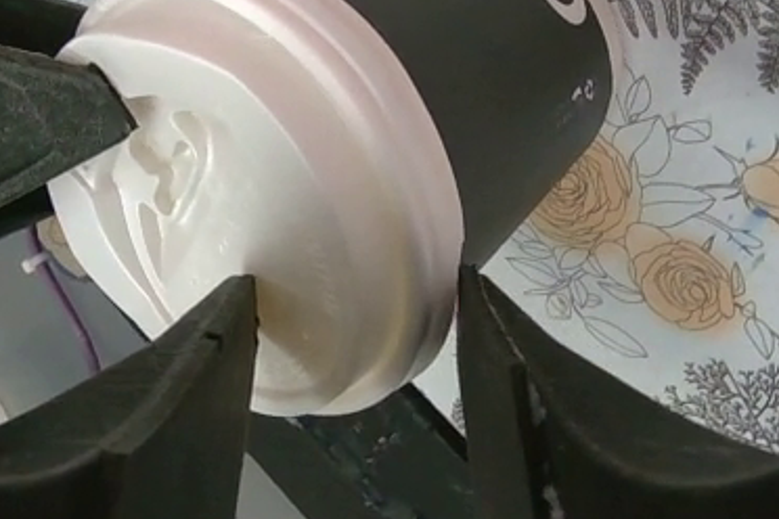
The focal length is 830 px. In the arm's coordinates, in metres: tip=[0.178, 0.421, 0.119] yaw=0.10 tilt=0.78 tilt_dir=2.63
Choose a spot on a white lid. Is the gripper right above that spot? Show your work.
White lid: at (283, 158)
Spot straight below the gripper: (357, 292)
Error right in the image ≈ -0.004 m
Error up in the image ≈ 0.031 m
Image right, in the arm's axes = (cos(yaw), sin(yaw)) = (cos(0.10), sin(0.10)) = (0.995, 0.100)
Image up, in the arm's axes = (-sin(yaw), cos(yaw)) = (-0.100, 0.995)
Move = error right × image right + error up × image up = -0.004 × (0.995, 0.100) + 0.031 × (-0.100, 0.995) = (-0.007, 0.030) m
Target = tip + move = (0.178, 0.421) + (-0.007, 0.030) = (0.171, 0.451) m
Distance to move = √((-0.007)² + 0.030²) = 0.031 m
Lined up (within 0.02 m)? 0.031 ≥ 0.02, so no
